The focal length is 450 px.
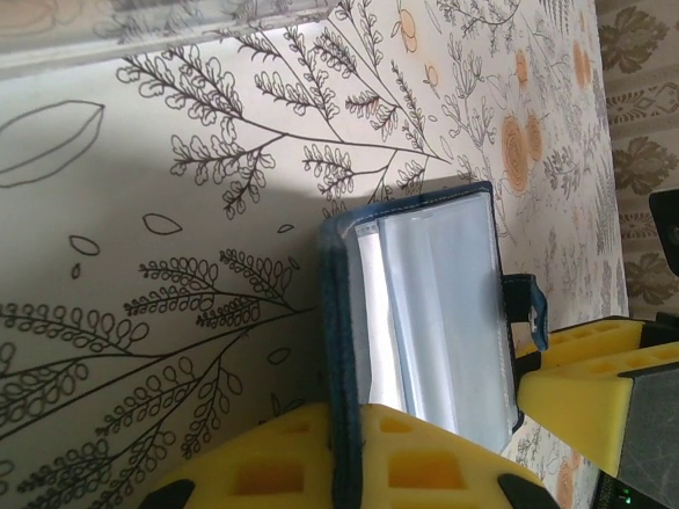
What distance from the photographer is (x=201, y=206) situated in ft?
0.272

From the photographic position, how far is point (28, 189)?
0.061m

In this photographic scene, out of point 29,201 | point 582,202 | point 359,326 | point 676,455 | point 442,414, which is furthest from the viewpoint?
point 582,202

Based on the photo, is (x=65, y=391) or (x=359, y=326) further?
(x=359, y=326)

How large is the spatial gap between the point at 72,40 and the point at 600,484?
0.423m

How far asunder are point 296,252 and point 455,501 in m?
0.060

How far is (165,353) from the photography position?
75 mm

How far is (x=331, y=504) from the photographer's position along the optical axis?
5.9cm

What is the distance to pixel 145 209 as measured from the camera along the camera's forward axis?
0.075m

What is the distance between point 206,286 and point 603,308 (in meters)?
0.412

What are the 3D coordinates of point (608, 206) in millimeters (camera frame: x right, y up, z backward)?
(277, 49, -463)

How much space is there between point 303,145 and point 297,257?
0.027 meters

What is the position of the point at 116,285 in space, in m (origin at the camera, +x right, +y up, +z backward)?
(-0.035, -0.005, -0.070)

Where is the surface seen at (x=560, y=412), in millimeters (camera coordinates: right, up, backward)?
(82, -58, -166)

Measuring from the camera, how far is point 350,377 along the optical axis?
0.226 feet

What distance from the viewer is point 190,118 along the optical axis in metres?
0.082

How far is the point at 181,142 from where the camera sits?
0.081 meters

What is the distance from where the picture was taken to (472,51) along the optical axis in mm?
194

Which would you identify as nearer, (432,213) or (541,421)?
(432,213)

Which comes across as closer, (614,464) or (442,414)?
(442,414)

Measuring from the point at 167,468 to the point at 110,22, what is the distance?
0.073m

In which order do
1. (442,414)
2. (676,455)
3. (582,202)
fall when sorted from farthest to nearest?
(582,202) > (676,455) > (442,414)

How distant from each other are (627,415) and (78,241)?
17.1cm
